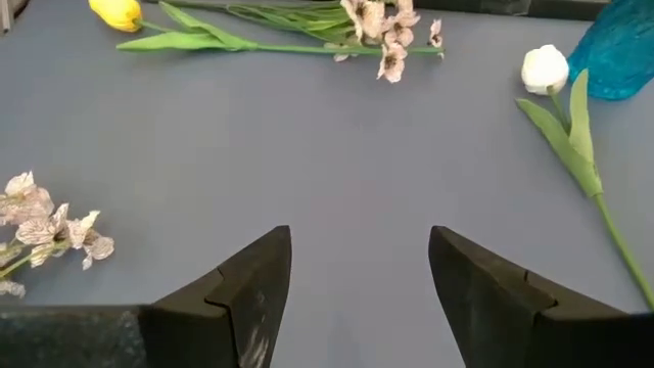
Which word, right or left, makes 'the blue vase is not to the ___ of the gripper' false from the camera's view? right
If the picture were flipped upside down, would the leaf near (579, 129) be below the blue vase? no
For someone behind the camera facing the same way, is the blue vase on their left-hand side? no
